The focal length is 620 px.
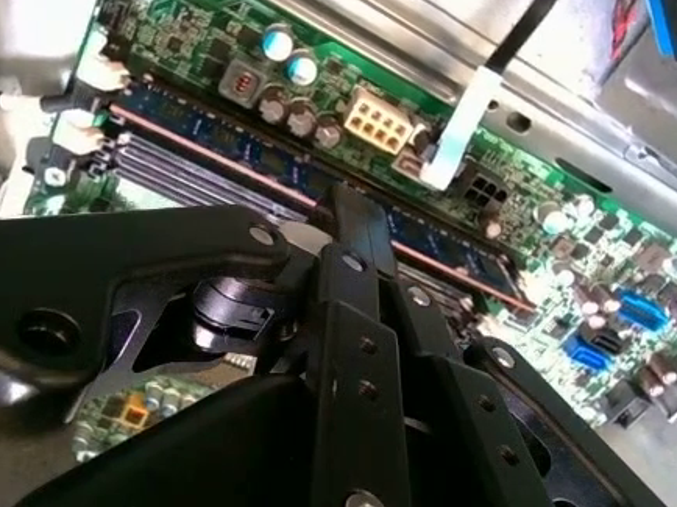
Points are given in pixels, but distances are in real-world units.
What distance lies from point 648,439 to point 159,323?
221 mm

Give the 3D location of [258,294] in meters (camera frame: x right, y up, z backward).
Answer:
(-0.014, -0.007, -0.107)

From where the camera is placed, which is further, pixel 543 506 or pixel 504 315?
pixel 504 315

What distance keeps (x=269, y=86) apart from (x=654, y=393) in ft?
0.62

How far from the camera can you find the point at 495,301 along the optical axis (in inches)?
8.60

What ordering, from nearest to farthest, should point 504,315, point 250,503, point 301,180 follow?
point 250,503, point 301,180, point 504,315

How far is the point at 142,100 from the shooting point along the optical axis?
16.1cm

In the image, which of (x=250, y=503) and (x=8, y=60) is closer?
(x=250, y=503)

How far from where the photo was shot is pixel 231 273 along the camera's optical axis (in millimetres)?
102

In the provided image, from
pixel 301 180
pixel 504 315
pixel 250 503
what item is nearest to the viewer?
pixel 250 503

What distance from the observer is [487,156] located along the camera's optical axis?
20.0 centimetres

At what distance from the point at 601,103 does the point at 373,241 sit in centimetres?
10.7

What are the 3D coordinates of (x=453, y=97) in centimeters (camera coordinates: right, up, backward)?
(3.6, 4.9, -19.5)

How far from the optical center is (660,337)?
245 millimetres

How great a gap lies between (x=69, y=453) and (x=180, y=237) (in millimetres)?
39

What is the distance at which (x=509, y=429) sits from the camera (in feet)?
0.29

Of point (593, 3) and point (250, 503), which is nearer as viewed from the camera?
point (250, 503)

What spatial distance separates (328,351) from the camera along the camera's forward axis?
0.283 ft

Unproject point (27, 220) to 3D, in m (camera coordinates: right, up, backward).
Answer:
(-0.042, 0.004, -0.082)

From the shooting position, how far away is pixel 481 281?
0.19 m

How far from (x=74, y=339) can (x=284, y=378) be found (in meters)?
0.03

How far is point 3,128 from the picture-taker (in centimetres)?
19.4

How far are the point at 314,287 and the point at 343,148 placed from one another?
0.301 feet
